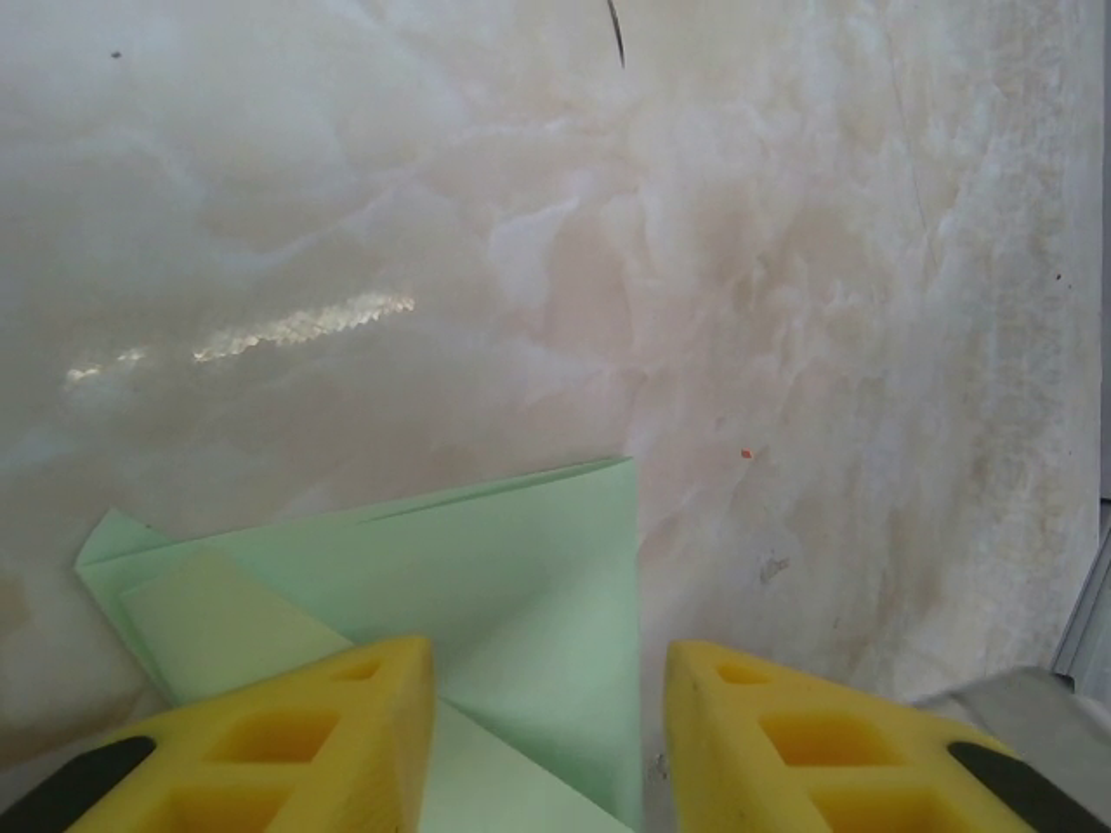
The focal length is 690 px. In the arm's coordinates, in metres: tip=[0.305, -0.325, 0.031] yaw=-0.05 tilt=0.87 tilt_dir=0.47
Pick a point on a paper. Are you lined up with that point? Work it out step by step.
Paper: at (514, 571)
Spot straight below the gripper: (481, 642)
Offset right in the picture ≈ 0.006 m
Offset up in the picture ≈ 0.010 m
Picture right, in the arm's axes = (cos(yaw), sin(yaw)) = (cos(-0.05), sin(-0.05)) = (0.999, -0.050)
Picture up, in the arm's axes = (-sin(yaw), cos(yaw)) = (0.050, 0.999)
Move = offset right * picture right + offset up * picture up = 0.006 * (0.999, -0.050) + 0.010 * (0.050, 0.999) = (0.006, 0.010) m
New position = tip + move = (0.305, -0.325) + (0.006, 0.010) = (0.311, -0.315) m
Length of the move = sqrt(0.006^2 + 0.010^2) = 0.012 m
Lined up (within 0.02 m)? 0.012 < 0.02, so yes
